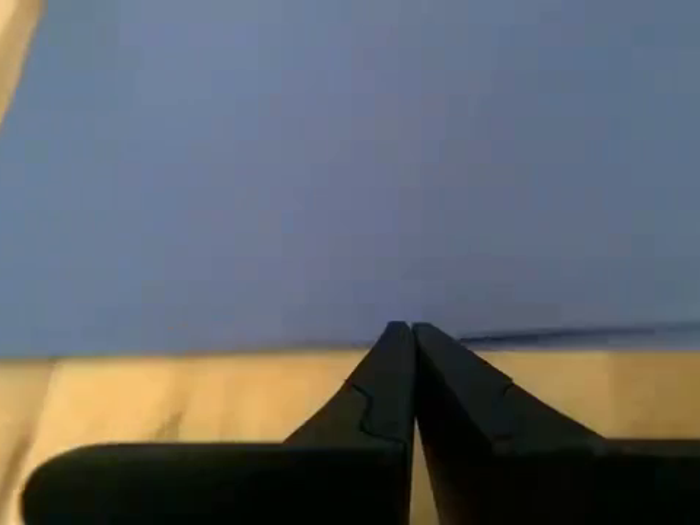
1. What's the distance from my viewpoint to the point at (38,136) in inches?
7.1 inches
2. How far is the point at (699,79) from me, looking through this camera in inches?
4.7 inches
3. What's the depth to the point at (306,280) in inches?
5.0 inches
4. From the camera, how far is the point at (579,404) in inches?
3.9 inches
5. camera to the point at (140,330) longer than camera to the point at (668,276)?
Yes
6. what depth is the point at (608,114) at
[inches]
4.8 inches
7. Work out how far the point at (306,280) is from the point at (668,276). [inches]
3.4 inches
